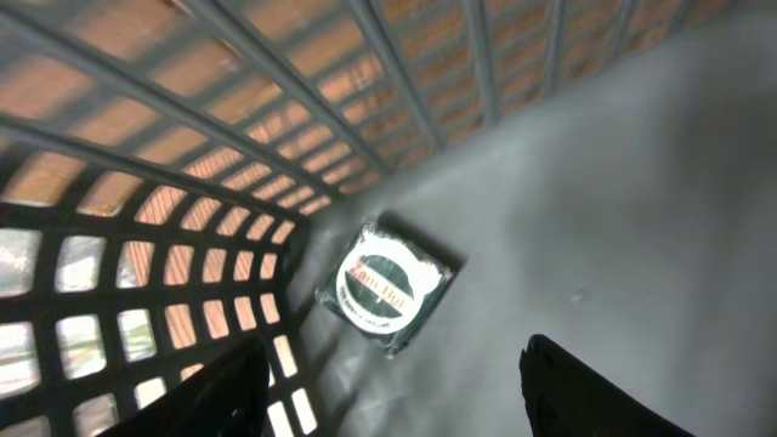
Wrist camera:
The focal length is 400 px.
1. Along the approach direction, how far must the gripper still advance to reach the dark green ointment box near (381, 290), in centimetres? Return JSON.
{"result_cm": 12.7}
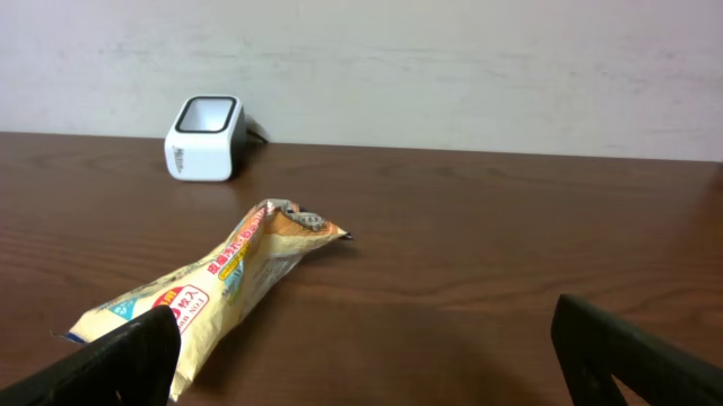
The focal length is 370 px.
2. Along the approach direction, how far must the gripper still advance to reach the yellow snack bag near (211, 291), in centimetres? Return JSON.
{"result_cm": 11.6}
